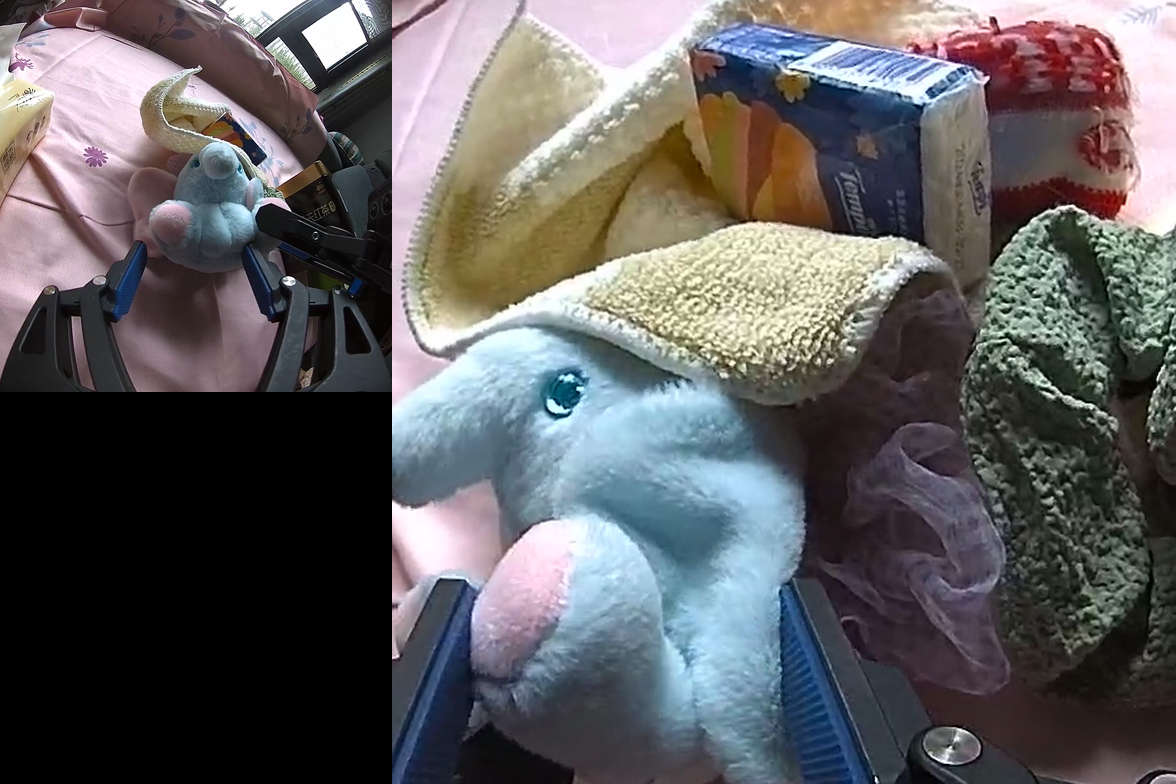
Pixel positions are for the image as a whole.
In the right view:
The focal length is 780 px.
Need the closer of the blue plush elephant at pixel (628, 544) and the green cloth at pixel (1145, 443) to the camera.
blue plush elephant
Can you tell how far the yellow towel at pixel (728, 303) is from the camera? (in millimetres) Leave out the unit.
135
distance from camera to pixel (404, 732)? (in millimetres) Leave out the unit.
73
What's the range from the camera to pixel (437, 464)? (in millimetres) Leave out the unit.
135
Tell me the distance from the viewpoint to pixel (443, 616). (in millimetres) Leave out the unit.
96
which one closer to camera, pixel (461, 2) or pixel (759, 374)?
pixel (759, 374)
